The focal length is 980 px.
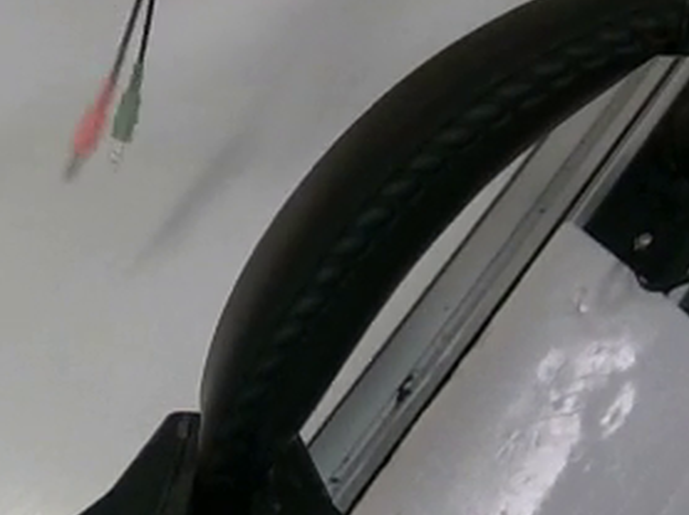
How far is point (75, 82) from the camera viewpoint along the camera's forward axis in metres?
0.607

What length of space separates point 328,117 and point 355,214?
53.6 centimetres

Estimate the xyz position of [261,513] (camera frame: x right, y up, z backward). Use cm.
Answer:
(-0.9, -2.7, -9.9)

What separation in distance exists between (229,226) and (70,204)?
0.096 m

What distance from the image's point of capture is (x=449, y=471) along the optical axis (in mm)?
567

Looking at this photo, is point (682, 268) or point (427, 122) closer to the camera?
point (427, 122)

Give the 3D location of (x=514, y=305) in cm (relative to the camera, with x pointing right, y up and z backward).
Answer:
(10.4, -3.1, -61.0)

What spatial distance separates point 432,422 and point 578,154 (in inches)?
8.41

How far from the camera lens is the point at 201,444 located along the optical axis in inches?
4.38

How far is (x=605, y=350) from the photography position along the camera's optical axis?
0.612 metres

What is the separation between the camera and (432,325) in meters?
0.607

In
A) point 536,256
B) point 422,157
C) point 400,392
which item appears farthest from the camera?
point 536,256

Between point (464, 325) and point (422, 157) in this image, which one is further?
point (464, 325)

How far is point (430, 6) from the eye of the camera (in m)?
0.678

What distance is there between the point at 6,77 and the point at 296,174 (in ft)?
0.622

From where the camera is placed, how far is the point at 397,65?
65.7 cm

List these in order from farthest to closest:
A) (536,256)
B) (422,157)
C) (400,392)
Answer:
1. (536,256)
2. (400,392)
3. (422,157)

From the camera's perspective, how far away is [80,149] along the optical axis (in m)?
0.593

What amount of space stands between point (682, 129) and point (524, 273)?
0.140 metres

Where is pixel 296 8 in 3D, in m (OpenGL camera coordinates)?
(-0.033, 0.164, -0.657)

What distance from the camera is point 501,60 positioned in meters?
0.106

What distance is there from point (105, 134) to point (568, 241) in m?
0.299

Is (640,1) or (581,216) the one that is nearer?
(640,1)
